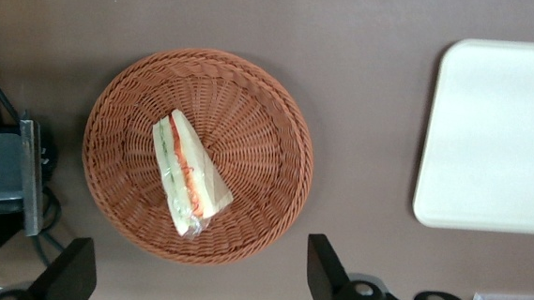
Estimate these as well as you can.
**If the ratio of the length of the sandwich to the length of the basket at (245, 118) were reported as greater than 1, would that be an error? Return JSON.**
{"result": "yes"}

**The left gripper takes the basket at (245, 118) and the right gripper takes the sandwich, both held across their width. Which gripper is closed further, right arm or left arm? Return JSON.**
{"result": "right arm"}

